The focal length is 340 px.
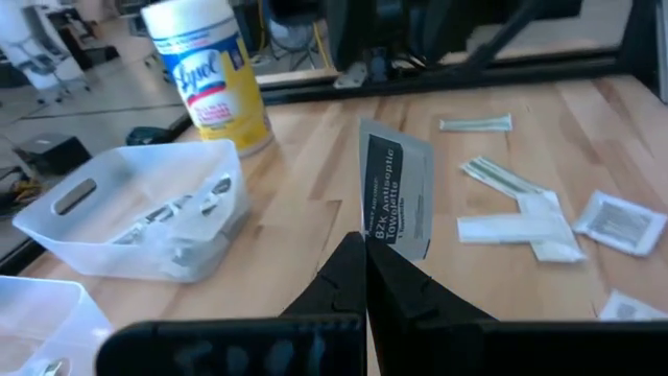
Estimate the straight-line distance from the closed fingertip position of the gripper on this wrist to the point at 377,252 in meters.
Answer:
0.018

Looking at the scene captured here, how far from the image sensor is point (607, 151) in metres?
0.355

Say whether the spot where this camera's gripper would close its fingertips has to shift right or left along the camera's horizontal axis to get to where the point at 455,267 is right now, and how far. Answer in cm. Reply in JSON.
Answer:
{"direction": "right", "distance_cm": 8.8}

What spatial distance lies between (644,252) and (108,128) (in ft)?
12.610

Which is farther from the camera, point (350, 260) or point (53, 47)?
point (53, 47)

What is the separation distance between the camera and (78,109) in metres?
3.803

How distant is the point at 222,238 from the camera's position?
0.343 meters

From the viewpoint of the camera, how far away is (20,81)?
4406 millimetres

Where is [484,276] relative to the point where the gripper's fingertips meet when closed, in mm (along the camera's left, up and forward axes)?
(-107, -49, 158)

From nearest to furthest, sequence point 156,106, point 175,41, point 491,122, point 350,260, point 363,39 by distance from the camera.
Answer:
1. point 350,260
2. point 363,39
3. point 175,41
4. point 491,122
5. point 156,106

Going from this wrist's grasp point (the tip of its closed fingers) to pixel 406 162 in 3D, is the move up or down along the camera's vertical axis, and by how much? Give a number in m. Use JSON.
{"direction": "up", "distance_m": 0.029}

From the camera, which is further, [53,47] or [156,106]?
[53,47]

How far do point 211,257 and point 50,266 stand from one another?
0.219 m

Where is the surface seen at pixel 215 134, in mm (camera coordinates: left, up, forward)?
(173, 81, 480)

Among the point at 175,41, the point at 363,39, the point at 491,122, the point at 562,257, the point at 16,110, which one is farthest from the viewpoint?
the point at 16,110

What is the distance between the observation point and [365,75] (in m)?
0.598

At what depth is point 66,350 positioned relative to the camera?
0.700 feet

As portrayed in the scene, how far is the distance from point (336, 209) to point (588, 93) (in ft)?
1.275

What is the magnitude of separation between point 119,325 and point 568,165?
465mm

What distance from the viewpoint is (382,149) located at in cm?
11.4

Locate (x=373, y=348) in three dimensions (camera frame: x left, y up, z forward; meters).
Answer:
(-0.026, -0.112, 0.239)

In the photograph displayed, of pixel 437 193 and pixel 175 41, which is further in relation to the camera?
pixel 175 41

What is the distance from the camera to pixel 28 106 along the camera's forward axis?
416.1 cm

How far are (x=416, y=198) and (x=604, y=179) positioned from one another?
30.3 cm

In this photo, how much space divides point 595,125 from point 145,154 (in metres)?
0.544

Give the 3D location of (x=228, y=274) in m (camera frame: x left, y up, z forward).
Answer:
(0.105, -0.080, 0.325)

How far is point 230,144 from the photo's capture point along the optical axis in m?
0.363
